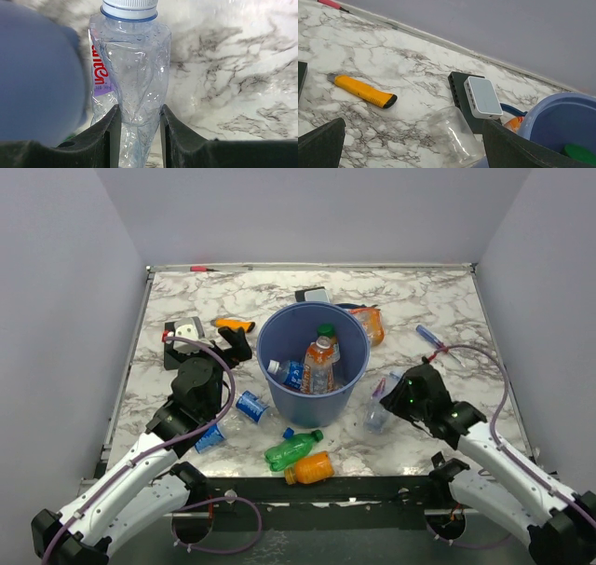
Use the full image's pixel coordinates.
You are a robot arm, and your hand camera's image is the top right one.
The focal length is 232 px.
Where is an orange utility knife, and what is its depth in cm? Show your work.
Position in the image: (363, 91)
Edges: (328, 77), (394, 103)
Apparent size = √((394 − 328)² + (103 − 77)²) = 71 px
Actual size ≈ 14.3 cm
Depth = focal length × actual size / apparent size = 232 × 14.3 / 71 = 46.7 cm
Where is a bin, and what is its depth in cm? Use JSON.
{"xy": [564, 122], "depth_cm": 27.0}
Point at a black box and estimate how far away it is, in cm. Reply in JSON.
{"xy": [460, 89], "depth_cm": 55.1}
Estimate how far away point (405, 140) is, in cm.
44.7
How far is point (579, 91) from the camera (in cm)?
82.7
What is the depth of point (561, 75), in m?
0.788
